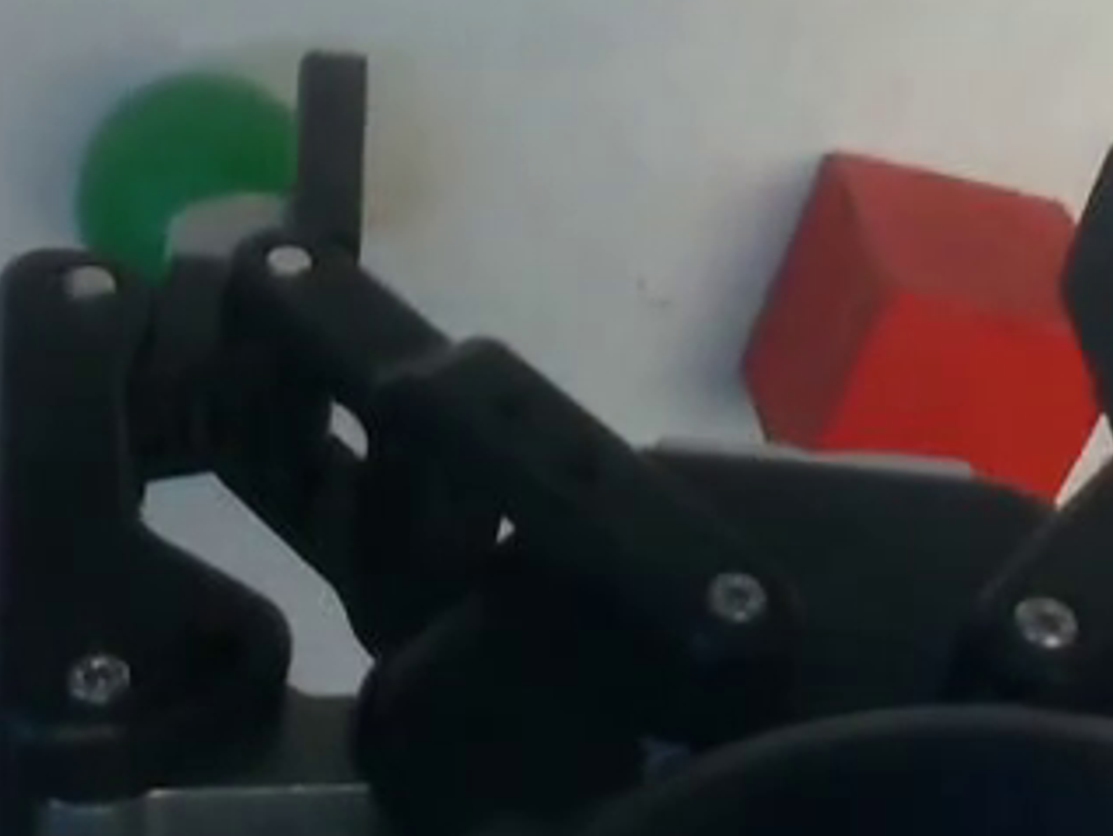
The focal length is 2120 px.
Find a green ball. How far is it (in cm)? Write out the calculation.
Pixel: (190, 141)
Endpoints: (77, 226), (276, 102)
Span in pixels = √((276 − 77)² + (226 − 102)²) = 234 px
True span ≈ 4.0 cm
Distance = focal length × true span / span in pixels = 2120 × 4.0 / 234 = 36.2 cm
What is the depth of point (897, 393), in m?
0.369
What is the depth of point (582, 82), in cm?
38.5
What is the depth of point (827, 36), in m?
0.383
